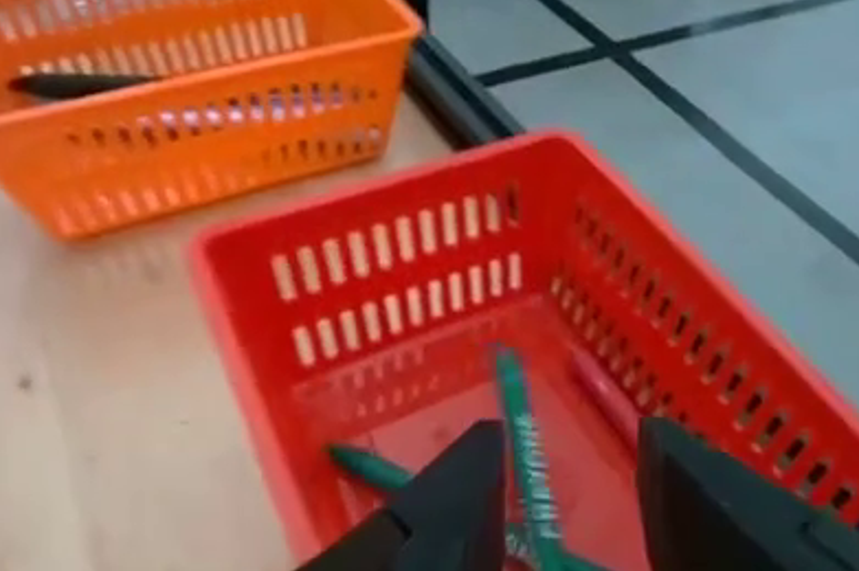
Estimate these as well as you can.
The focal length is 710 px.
[request] Would cropping away the left half of this picture keep the orange bin at (249,14) in view?
[reply] No
[request] Would a small pan to the right move the orange bin at (249,14) closer to the edge of the picture?
[reply] Yes
